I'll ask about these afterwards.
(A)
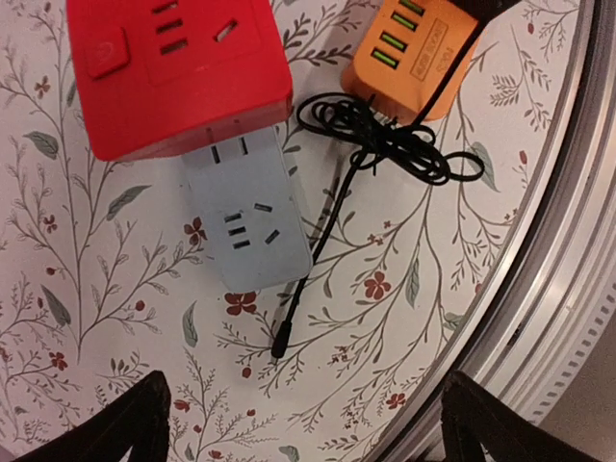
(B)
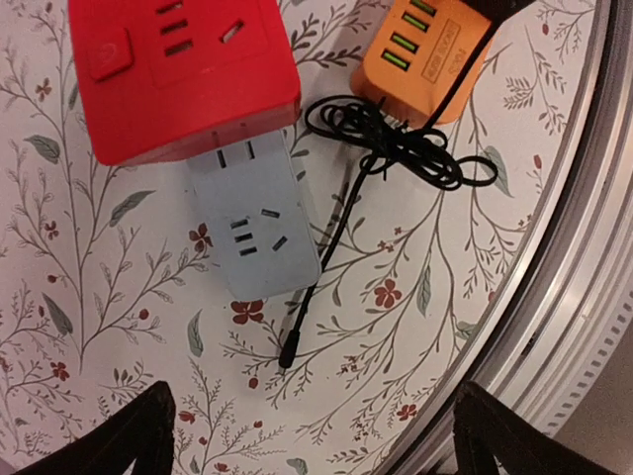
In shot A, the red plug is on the left.
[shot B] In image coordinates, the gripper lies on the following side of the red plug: right.
